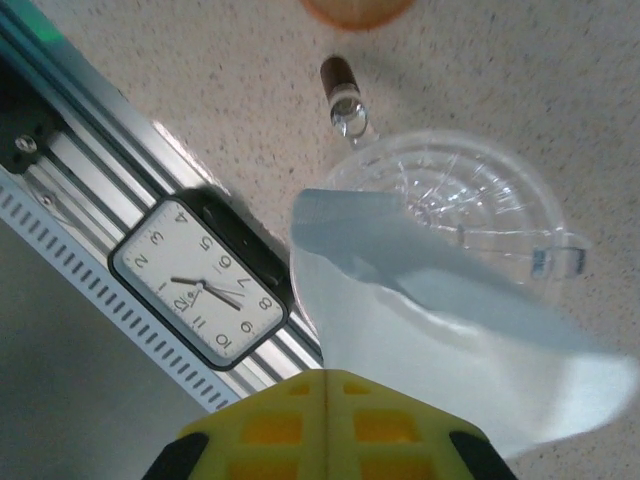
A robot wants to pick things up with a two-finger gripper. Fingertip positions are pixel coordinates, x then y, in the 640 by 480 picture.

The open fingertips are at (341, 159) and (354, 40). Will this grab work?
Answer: No

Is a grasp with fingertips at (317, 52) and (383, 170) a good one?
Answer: No

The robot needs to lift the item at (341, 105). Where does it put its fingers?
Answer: [[291, 97], [405, 105]]

